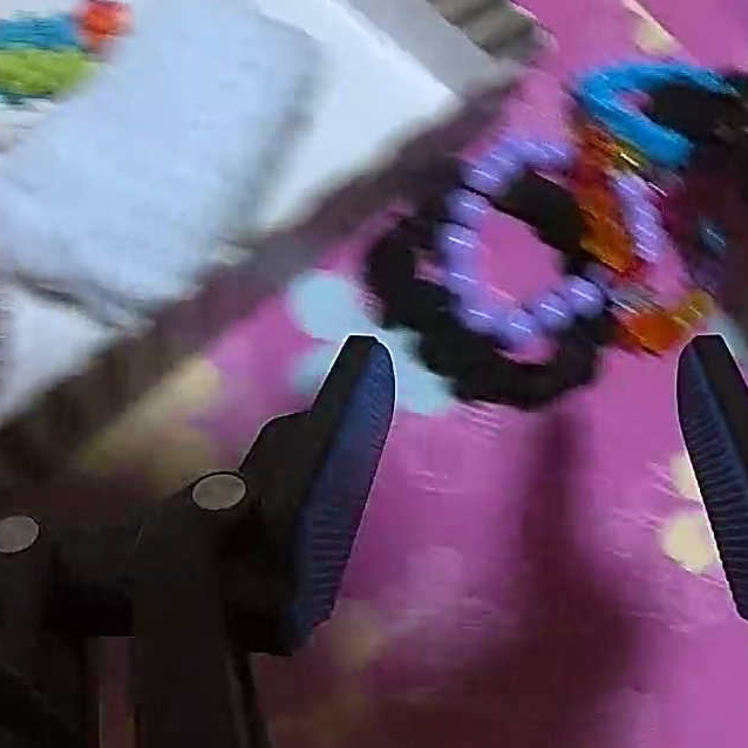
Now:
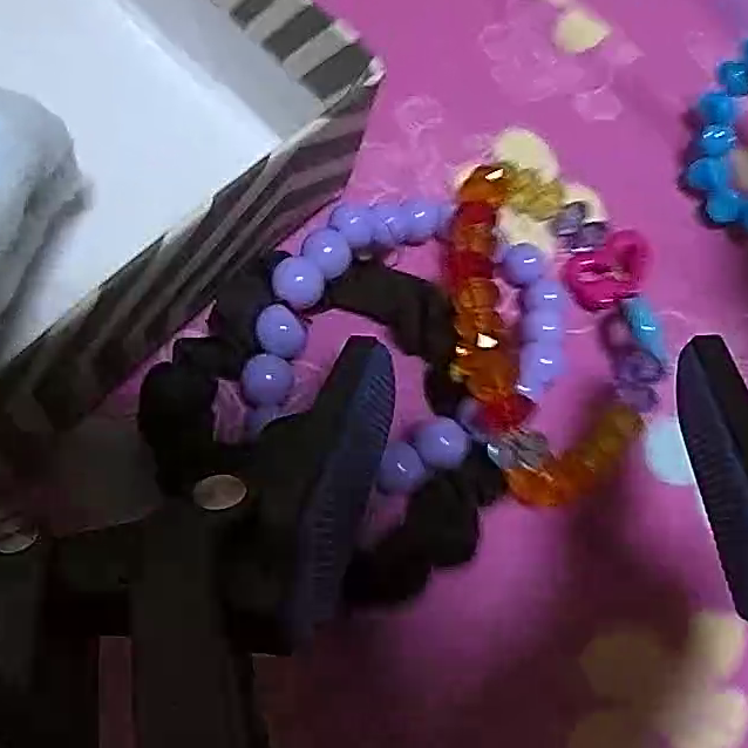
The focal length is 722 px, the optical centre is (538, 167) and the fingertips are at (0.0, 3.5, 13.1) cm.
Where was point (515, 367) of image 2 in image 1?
[633, 250]
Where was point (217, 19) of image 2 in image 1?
out of view
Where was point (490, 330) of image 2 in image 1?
[617, 224]
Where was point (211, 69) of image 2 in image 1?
[394, 36]
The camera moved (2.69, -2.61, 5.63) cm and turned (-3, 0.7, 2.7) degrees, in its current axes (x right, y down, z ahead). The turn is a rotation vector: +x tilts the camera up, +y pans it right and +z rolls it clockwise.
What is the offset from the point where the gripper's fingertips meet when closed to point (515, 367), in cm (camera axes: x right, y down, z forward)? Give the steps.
Same point in image 1: (633, 250)
Lens distortion: small
With the camera's turn undone = (633, 250) rotated by (3, -0.7, -2.7) degrees = (627, 207)
Disparity in y = 207 - 367 = -160 px
Pixels from centre = 207 - 167 = 40 px
Depth = (focal length × move down - pixels from centre × move ahead) / disparity = (722 × (-2.61) - 40 × 5.63) / (-160) = (-1884.42 - 225.2) / (-160) = -2109.62 / (-160) = 13.2 cm
Right of the camera = (x - centre x) × depth / focal length = (515 - 538) × 13.2 / 722 = -0.4 cm
Down from the camera = (y - centre y) × depth / focal length = (367 - 167) × 13.2 / 722 = 3.7 cm
From the fingertips = (right, down, depth) - fingertips = (-0.4, 3.7, 13.2) - (0.0, 3.5, 13.1) = (-0.4, 0.2, 0.1) cm
Would closing now pinch that exact spot? yes
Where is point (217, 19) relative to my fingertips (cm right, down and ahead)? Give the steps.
Same point in image 1: out of view, so can't triangulate
Depth ≈ 14.4 cm
Right of the camera ≈ -7.0 cm
Down from the camera ≈ -3.2 cm
From the fingertips = (right, down, depth) - fingertips = (-7.0, -3.2, 14.4) - (0.0, 3.5, 13.1) = (-7.0, -6.7, 1.3) cm
Would closing now pinch that exact spot? no
